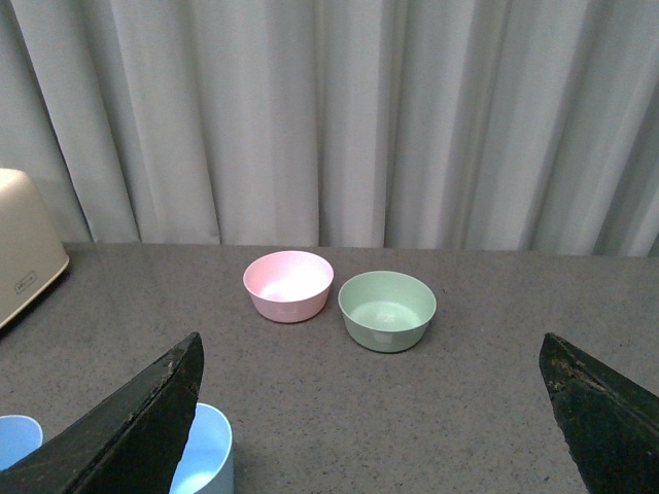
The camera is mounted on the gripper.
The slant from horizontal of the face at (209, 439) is 85 deg.
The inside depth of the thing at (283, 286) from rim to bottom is 4.4 centimetres.
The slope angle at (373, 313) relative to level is 9 deg.
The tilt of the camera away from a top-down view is 60 deg.
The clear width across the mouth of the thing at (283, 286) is 11.8 centimetres.
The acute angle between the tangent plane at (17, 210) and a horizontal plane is 90 deg.
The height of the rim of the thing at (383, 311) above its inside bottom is 4.2 centimetres.
